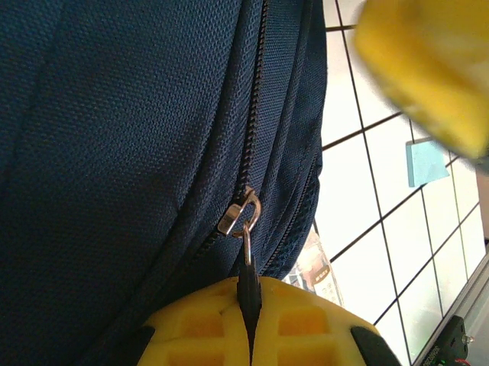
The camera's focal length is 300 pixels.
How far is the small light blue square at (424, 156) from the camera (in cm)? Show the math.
Actual span ≈ 5.6 cm
Endpoints: (422, 139), (429, 182)
Apparent span = √((429 - 422)² + (182 - 139)²) = 44 px
Depth = focal length · actual span / apparent span = 300 · 5.6 / 44 = 38.2 cm
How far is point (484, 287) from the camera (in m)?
0.493
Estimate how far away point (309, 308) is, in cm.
7.2
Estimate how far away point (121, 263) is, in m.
0.065
